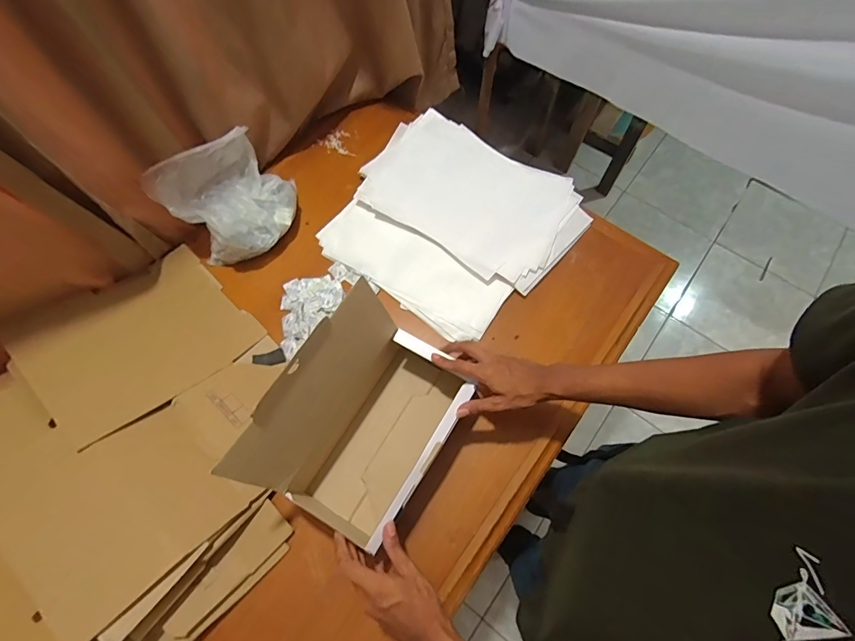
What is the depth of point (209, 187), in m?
0.674
